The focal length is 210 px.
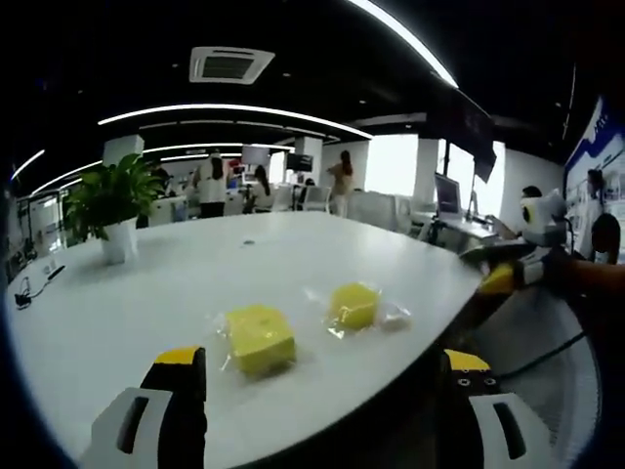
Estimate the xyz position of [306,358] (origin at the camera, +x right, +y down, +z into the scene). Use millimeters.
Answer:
(-22, 131, 241)

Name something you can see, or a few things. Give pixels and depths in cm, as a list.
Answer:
- round block (354,305): 30.0 cm
- square block (259,337): 21.6 cm

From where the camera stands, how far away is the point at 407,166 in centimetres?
472.9

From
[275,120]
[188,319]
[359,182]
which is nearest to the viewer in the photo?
[188,319]

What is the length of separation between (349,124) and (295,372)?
17.681 ft

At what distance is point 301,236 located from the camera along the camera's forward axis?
2.533ft

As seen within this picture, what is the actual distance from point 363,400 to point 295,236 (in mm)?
642

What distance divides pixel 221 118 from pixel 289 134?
98.95 inches

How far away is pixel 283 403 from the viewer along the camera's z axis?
17.3 cm

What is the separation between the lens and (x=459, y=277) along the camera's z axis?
515 mm

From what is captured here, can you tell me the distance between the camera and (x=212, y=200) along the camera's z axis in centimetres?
237.2

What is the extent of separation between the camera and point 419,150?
440.7cm

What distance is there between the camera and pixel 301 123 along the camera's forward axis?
483.7cm

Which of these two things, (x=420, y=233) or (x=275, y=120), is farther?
(x=275, y=120)

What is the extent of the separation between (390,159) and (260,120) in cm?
361.2

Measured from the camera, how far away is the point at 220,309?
0.314m

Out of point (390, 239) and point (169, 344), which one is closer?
point (169, 344)

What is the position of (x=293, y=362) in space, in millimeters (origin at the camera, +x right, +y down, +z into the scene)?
(-37, 134, 233)
